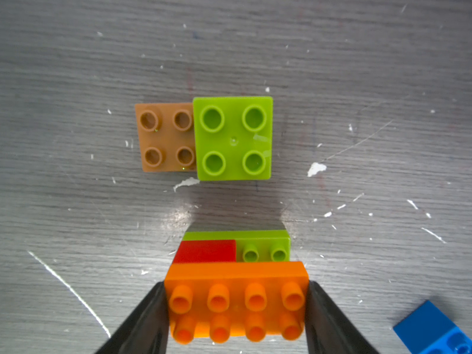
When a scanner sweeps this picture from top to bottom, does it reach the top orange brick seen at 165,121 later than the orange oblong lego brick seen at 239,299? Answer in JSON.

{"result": "no"}

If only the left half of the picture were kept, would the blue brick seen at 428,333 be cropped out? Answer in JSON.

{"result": "yes"}

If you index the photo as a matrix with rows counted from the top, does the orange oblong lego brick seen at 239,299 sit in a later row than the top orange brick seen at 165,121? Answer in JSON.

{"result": "yes"}

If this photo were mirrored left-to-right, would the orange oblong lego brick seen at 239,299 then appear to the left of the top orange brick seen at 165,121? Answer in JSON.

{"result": "yes"}

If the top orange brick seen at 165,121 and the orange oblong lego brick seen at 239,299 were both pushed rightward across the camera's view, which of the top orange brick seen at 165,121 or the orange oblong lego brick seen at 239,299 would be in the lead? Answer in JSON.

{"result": "the orange oblong lego brick"}

